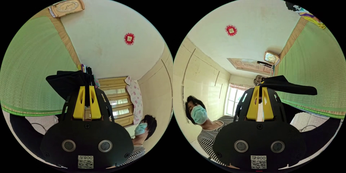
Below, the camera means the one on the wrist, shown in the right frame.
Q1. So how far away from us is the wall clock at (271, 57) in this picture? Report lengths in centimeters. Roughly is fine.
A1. It's 113 cm away.

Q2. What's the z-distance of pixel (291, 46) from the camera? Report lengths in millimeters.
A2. About 517 mm from the camera.

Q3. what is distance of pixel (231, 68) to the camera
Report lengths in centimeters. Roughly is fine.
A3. About 248 cm.

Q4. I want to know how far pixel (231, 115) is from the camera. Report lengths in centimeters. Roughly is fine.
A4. 337 cm or so.

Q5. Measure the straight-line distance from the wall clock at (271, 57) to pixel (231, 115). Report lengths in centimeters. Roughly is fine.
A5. Estimated: 457 cm.

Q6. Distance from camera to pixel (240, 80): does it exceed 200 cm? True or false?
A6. true

